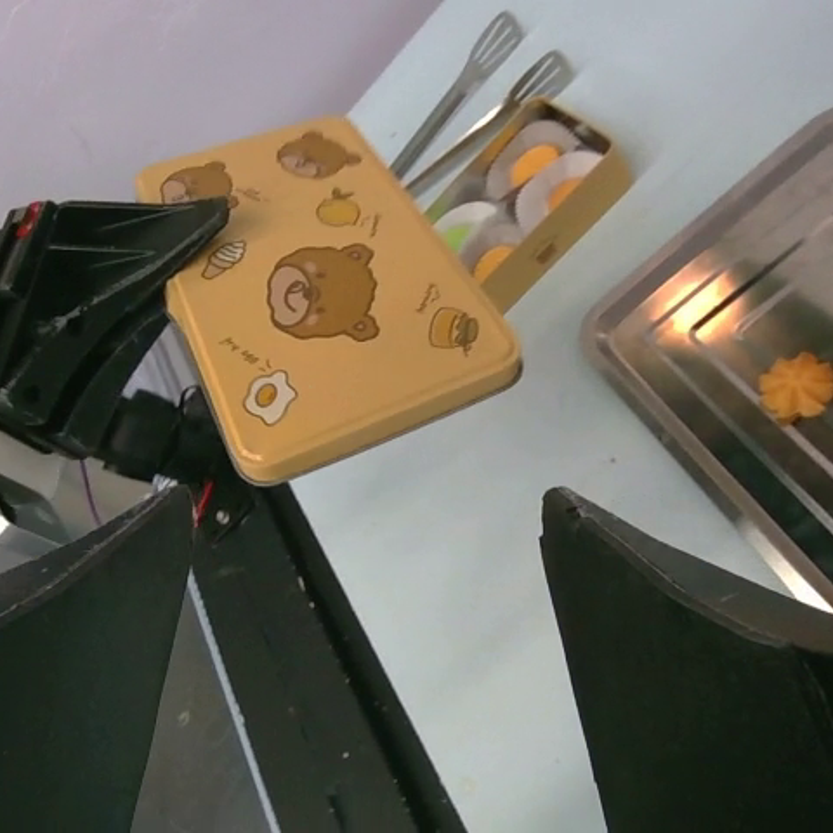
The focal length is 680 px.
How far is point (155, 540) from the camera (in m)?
0.12
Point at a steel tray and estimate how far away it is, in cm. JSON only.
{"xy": [752, 287], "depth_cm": 47.3}
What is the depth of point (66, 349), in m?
0.28
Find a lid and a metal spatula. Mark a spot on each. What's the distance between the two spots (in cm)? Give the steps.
Lid: at (339, 330), depth ≈ 26.6 cm
Metal spatula: at (497, 42), depth ≈ 72.3 cm
Gap across the image ≈ 39.9 cm
Depth gap = 72.3 - 26.6 = 45.7 cm
Total distance = sqrt(gap across the image^2 + depth gap^2) = sqrt(39.9^2 + 45.7^2) = 60.7 cm
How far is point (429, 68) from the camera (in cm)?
77.9
